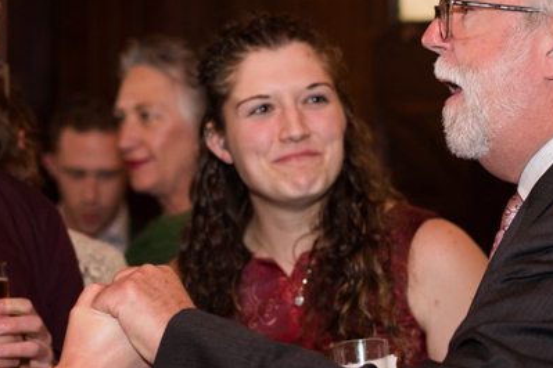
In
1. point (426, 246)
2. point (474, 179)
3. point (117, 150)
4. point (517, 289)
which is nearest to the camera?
point (517, 289)

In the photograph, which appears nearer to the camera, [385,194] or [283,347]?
[283,347]

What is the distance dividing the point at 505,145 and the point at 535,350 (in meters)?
0.44

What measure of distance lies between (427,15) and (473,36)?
3.64 m

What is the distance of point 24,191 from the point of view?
258cm

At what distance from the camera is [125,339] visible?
1737 millimetres

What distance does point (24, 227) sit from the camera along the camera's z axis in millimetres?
2508

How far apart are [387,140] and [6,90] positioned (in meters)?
2.88

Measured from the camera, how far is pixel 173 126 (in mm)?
4007

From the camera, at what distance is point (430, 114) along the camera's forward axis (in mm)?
5470

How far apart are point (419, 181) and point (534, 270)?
13.0ft

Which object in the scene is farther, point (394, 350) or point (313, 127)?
point (313, 127)

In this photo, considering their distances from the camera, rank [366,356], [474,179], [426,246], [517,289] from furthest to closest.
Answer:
[474,179] > [426,246] > [366,356] > [517,289]

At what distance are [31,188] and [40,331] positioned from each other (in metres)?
0.57

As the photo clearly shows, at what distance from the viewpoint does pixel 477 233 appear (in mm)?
5349

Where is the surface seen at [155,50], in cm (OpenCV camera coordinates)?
(-40, -45, 414)

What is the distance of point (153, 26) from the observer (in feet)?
19.0

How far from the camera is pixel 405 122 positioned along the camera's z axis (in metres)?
5.51

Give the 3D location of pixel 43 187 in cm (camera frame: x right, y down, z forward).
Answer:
(-60, 1, 315)

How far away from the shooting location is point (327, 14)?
5.49 metres

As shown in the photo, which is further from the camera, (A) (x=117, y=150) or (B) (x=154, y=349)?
(A) (x=117, y=150)

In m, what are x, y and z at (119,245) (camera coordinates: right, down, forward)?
(-0.57, 0.23, 4.51)

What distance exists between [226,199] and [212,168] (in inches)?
3.1
